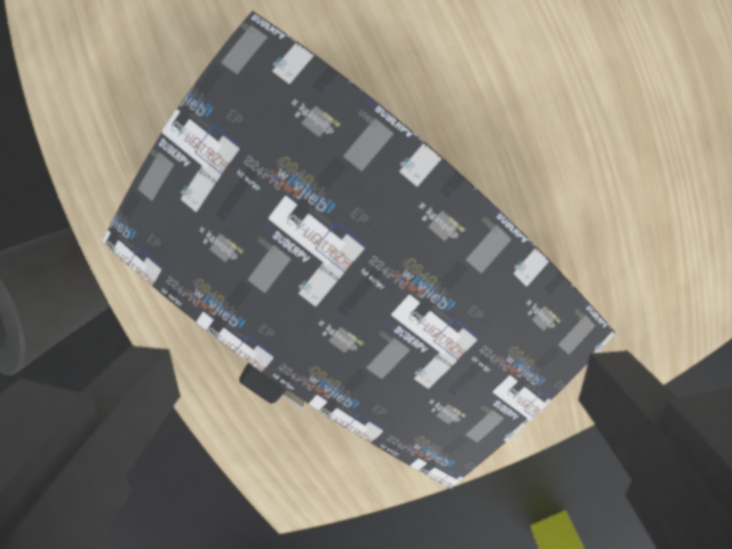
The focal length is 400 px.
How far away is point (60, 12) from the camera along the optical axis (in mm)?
159

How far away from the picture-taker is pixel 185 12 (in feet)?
0.543

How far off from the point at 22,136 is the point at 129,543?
6.173 feet

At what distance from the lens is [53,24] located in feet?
0.528

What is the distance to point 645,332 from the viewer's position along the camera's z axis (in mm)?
216

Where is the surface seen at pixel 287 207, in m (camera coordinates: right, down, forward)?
(-0.028, -0.024, 0.139)

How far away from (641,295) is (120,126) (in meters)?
0.326

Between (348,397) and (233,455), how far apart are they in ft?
0.451

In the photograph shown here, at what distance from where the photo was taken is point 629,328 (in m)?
0.215

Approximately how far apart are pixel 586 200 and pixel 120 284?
27.3 centimetres

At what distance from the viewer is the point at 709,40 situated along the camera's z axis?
159 millimetres

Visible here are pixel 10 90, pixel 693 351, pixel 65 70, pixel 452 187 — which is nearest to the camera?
pixel 452 187

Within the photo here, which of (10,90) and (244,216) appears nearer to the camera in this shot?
(244,216)

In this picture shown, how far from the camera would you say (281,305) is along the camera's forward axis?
0.150 metres

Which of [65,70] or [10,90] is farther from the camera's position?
[10,90]

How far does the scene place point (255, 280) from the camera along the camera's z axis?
5.79 inches

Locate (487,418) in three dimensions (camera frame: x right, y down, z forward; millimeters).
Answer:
(54, 64, 165)
